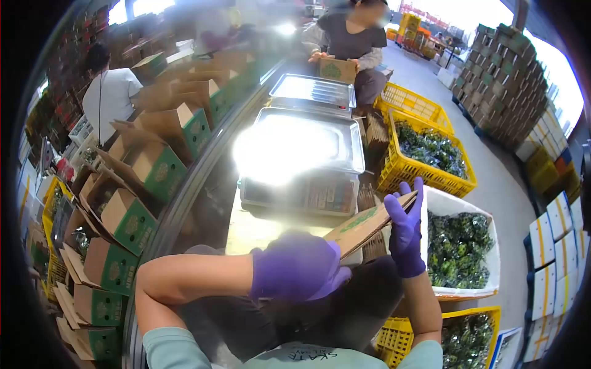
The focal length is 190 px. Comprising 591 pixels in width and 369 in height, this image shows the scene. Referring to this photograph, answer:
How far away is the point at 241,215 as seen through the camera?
49.2 cm

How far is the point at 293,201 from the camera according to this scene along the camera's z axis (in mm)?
499

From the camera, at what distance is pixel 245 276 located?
17.7cm

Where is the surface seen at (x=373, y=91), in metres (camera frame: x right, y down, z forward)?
(0.405, -0.592, 0.996)

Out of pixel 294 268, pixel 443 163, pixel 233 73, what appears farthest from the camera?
pixel 443 163

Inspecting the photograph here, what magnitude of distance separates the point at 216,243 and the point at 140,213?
1.573 feet

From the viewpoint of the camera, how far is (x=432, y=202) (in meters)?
0.72

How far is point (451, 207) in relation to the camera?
714mm

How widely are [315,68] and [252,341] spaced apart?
3.938 feet

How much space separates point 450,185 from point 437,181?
0.315 ft

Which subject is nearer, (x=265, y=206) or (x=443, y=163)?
(x=265, y=206)

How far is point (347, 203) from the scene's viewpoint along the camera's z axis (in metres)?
0.51

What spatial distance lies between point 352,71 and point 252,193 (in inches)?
33.38

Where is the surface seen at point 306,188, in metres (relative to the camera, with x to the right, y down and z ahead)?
(-0.002, 0.000, 0.502)

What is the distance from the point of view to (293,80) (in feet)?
2.42

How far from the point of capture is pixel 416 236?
262 mm

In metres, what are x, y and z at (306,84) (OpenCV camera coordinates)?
(-0.002, -0.446, 0.726)

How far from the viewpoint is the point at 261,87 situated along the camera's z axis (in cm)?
80.5

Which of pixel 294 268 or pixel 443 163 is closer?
pixel 294 268

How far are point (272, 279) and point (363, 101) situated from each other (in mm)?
1165

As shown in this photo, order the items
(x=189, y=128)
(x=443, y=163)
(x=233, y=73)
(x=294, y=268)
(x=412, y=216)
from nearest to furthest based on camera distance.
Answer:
(x=294, y=268) < (x=412, y=216) < (x=189, y=128) < (x=233, y=73) < (x=443, y=163)

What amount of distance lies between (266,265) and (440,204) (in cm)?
85.5

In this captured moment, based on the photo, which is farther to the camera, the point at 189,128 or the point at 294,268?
the point at 189,128
